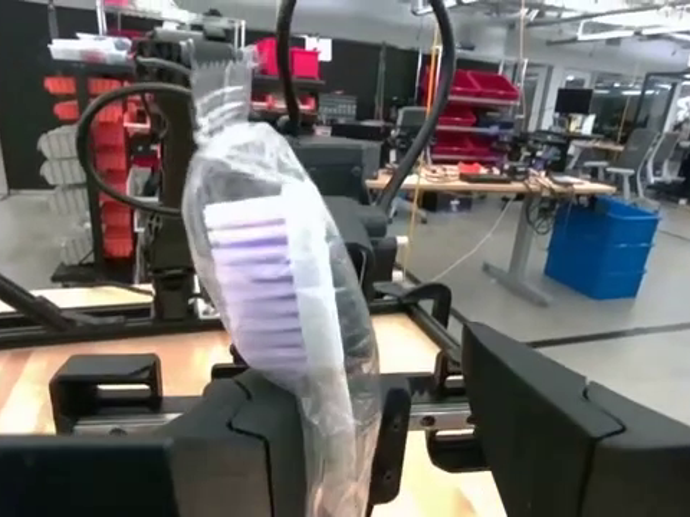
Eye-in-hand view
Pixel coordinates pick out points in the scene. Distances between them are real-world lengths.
**I'd like to know the distance between the point at (29, 132) and the point at (617, 272).**
4.82 meters

**nearer the camera? the point at (617, 272) or the point at (646, 338)**
The point at (646, 338)

**How much distance separates the camera from the point at (615, 477)?**
0.05 meters

**Could you tell me how far apart the point at (404, 312) and the point at (615, 477) really are?**
0.72 meters

